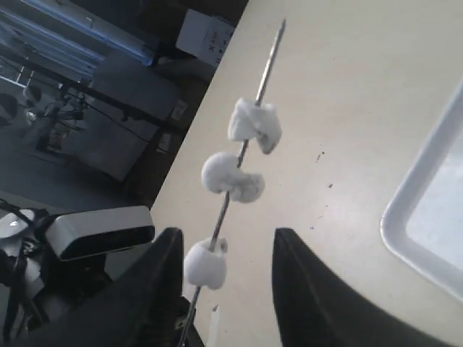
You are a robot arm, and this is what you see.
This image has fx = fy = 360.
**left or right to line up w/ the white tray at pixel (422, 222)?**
Right.

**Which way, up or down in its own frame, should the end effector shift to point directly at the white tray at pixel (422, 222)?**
Down.

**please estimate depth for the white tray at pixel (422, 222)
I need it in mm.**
Roughly 297 millimetres.

